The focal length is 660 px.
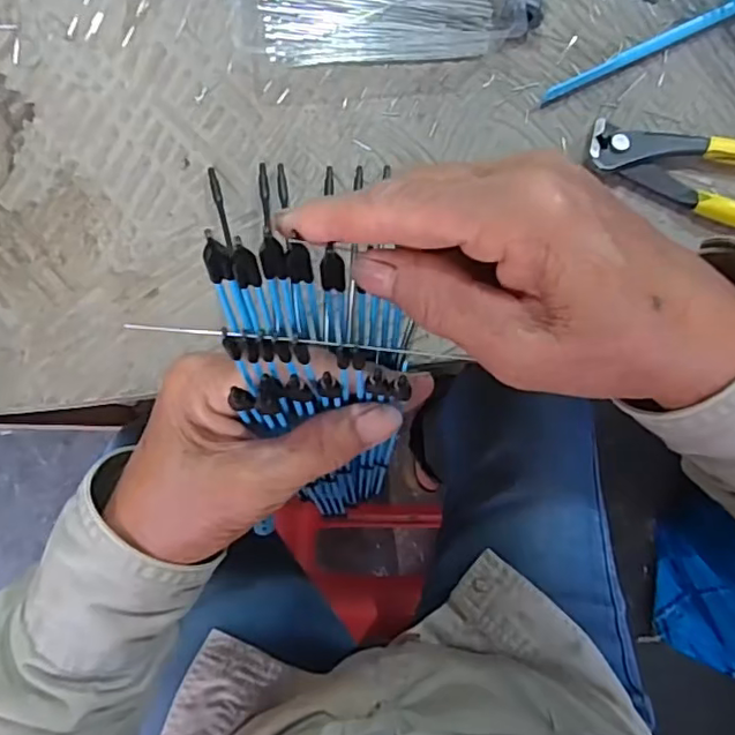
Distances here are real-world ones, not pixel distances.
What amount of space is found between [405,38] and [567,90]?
0.302 ft

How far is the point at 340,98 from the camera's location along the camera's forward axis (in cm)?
34.5

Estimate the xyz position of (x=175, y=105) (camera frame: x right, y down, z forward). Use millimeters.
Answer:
(-99, -137, 345)

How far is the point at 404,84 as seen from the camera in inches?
13.67

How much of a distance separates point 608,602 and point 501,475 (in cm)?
12.7

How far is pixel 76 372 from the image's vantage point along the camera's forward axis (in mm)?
329

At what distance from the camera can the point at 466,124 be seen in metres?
0.345

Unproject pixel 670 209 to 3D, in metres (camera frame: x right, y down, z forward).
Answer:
(0.163, -0.085, 0.338)

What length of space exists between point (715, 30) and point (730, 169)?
0.270 feet

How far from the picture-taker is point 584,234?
0.552 ft

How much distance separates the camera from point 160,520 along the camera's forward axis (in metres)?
0.244

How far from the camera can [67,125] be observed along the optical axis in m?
0.343

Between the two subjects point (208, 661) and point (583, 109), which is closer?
point (583, 109)

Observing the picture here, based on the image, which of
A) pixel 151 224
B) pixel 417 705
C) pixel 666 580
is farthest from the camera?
pixel 666 580

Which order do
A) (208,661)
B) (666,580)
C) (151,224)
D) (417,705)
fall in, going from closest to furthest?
(151,224) < (417,705) < (208,661) < (666,580)

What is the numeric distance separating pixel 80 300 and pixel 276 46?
0.545ft

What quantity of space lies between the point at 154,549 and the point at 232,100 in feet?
0.748

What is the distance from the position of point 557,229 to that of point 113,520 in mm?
189

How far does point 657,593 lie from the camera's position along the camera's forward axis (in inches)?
40.56

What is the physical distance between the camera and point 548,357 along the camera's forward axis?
7.05 inches

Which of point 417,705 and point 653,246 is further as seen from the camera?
point 417,705

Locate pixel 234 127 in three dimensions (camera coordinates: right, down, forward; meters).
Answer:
(-0.069, -0.126, 0.343)
